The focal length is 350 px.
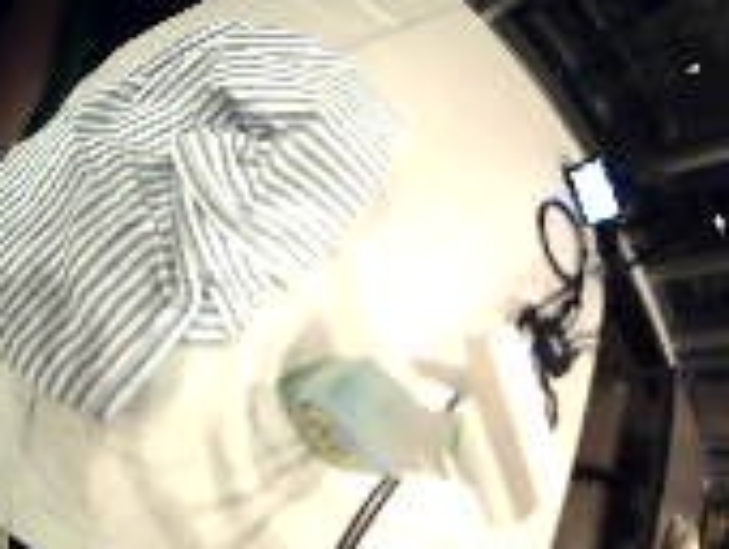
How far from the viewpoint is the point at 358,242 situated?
1.043 feet

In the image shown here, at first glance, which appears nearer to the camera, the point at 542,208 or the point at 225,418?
the point at 225,418

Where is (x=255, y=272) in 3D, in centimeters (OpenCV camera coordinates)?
(-8.0, -0.4, 25.3)

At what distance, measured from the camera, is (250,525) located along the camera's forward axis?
206 millimetres

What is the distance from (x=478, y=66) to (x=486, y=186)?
0.28 metres

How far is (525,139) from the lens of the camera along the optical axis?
1.758 ft

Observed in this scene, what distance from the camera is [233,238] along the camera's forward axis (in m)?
0.24

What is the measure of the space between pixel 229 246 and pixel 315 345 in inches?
3.92

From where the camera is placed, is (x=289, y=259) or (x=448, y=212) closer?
(x=289, y=259)

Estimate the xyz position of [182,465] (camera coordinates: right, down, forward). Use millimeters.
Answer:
(-135, 122, 202)

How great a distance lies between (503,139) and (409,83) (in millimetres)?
177

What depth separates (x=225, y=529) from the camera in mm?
197

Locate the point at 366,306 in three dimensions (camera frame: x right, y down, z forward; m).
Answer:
(0.002, 0.027, 0.303)

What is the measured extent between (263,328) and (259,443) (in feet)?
0.28

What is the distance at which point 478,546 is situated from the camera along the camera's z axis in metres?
0.28

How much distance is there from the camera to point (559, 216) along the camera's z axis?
52.9 cm

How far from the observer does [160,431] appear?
203mm

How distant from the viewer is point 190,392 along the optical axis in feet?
0.72

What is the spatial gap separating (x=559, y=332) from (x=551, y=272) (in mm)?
96

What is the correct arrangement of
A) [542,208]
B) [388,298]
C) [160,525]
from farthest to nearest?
[542,208], [388,298], [160,525]

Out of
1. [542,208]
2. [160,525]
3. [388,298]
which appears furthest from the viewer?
[542,208]

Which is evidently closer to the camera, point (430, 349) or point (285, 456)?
point (285, 456)

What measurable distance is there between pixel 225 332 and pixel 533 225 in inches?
16.81
